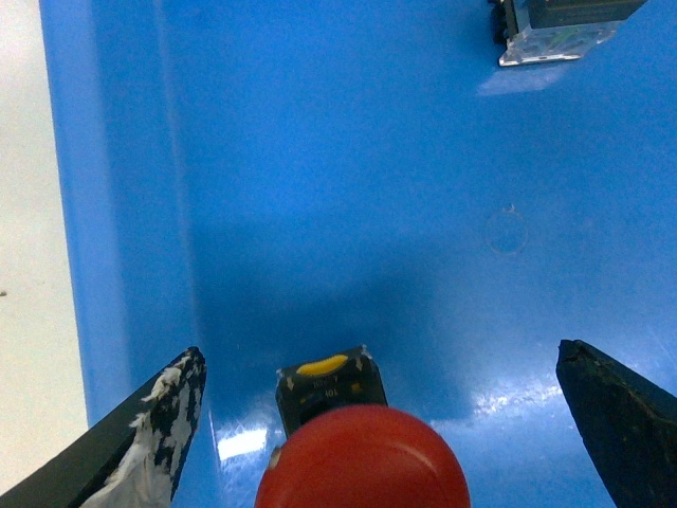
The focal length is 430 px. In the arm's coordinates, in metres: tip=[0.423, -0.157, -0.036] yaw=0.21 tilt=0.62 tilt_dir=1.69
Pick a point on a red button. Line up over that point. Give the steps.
Red button: at (362, 459)
Spot straight below the gripper: (369, 347)
Error right in the image ≈ -0.009 m
Error up in the image ≈ -0.011 m
Image right, in the arm's axes = (cos(yaw), sin(yaw)) = (cos(0.21), sin(0.21)) = (0.978, 0.208)
Image up, in the arm's axes = (-sin(yaw), cos(yaw)) = (-0.208, 0.978)
Move = error right × image right + error up × image up = -0.009 × (0.978, 0.208) + (-0.011) × (-0.208, 0.978) = (-0.007, -0.013) m
Target = tip + move = (0.423, -0.157) + (-0.007, -0.013) = (0.416, -0.170) m
Distance to move = √((-0.007)² + (-0.013)²) = 0.015 m
Lined up before moving (within 0.02 m)? 0.015 < 0.02, so yes
